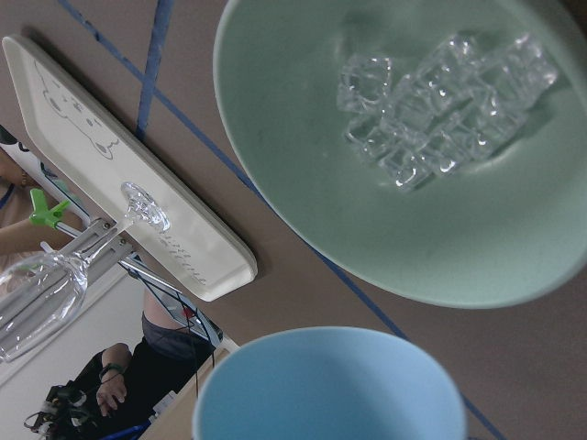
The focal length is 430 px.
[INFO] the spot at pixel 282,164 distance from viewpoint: 18.9 centimetres.
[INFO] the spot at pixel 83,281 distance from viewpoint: 43.0 centimetres.
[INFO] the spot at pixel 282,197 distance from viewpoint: 19.4 centimetres.
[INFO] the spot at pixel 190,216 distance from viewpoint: 42.0 centimetres.
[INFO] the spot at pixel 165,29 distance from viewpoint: 24.8 centimetres.
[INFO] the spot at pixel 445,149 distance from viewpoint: 17.7 centimetres.
